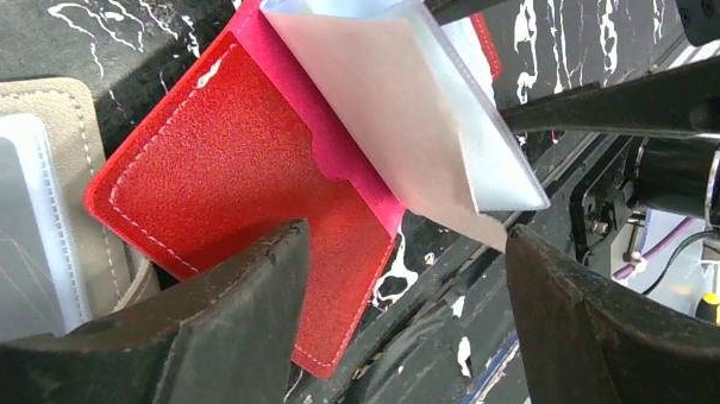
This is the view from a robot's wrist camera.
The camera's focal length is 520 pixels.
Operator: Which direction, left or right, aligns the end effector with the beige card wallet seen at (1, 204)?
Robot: My answer: left.
